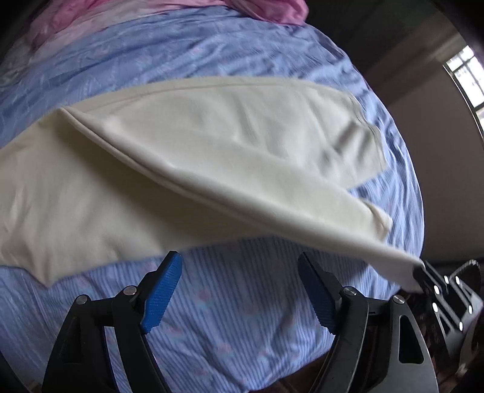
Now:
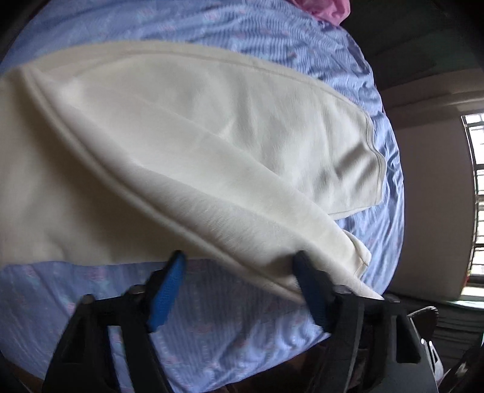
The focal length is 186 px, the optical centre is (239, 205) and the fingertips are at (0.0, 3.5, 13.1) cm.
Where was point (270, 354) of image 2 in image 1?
[319, 333]
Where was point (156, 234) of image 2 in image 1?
[198, 221]
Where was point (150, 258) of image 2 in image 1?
[196, 242]
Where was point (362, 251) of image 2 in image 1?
[380, 215]
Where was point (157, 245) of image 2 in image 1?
[201, 228]
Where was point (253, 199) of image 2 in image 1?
[269, 181]
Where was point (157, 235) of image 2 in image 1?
[199, 221]
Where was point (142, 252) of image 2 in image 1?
[189, 238]
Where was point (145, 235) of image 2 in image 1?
[189, 222]
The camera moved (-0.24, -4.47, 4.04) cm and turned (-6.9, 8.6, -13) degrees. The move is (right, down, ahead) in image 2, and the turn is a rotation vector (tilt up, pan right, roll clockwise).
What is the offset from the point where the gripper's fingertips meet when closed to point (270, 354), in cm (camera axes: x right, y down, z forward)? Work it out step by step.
Match in image 1: (319, 333)
Lens distortion: too large to triangulate
Depth by eye ≈ 23.4 cm
Right of the camera ≈ 5.2 cm
Down from the camera ≈ 25.0 cm
From the fingertips = (right, down, depth) - fingertips = (5.2, 25.0, 23.4) - (0.0, 3.5, 13.1) = (5.2, 21.5, 10.3) cm
Is that point where the fingertips would close? no
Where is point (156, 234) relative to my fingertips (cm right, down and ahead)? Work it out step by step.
Match in image 1: (198, 221)
Lens distortion: small
Without the rotation = (198, 221) rotated by (6.9, -8.6, 13) degrees = (168, 186)
Disparity in y = 186 - 234 = -48 px
Pixels from centre = 186 - 205 = -19 px
Depth = (focal length × move down - pixels from centre × move ahead) / disparity = (186 × (-4.47) - (-19) × 4.04) / (-48) = (-831.42 - (-76.76)) / (-48) = -754.66 / (-48) = 15.7 cm
Right of the camera ≈ -7.6 cm
Down from the camera ≈ 2.7 cm
From the fingertips = (right, down, depth) - fingertips = (-7.6, 2.7, 15.7) - (0.0, 3.5, 13.1) = (-7.6, -0.8, 2.6) cm
Is that point where the fingertips would close? no
